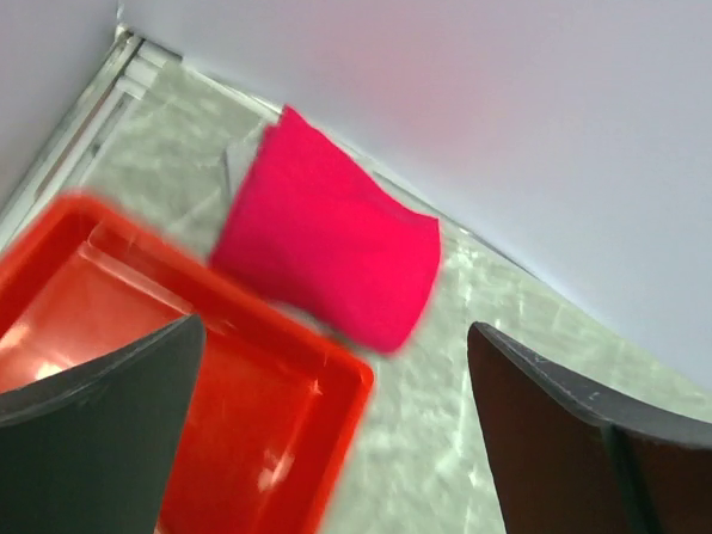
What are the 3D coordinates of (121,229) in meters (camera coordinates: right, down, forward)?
(-0.175, -0.028, 0.346)

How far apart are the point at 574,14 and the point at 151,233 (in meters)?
0.357

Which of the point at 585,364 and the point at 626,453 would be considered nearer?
the point at 626,453

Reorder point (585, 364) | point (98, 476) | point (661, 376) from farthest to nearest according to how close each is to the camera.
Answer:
point (661, 376), point (585, 364), point (98, 476)

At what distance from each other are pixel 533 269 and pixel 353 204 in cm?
31.9

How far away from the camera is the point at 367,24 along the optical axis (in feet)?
1.330

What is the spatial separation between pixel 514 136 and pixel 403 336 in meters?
0.232

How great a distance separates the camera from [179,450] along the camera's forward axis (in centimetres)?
38.9

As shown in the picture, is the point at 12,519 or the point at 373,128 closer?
the point at 12,519

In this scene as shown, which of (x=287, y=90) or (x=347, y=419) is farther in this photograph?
(x=287, y=90)

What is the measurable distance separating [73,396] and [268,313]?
0.989ft

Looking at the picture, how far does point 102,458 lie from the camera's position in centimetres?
9.0

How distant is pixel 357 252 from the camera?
19.00 inches

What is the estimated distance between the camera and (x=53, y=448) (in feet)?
0.247

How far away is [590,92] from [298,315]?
1.063 ft

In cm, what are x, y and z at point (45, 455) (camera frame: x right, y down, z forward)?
(-5.0, 3.0, 7.4)

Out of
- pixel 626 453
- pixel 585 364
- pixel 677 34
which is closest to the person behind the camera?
pixel 626 453

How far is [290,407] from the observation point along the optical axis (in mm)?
445

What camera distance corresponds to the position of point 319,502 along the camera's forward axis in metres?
0.365

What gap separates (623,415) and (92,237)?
1.274 ft

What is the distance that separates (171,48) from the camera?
49.4 centimetres

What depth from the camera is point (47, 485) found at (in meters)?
0.074

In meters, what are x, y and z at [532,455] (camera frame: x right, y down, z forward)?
(0.036, 0.039, 0.095)
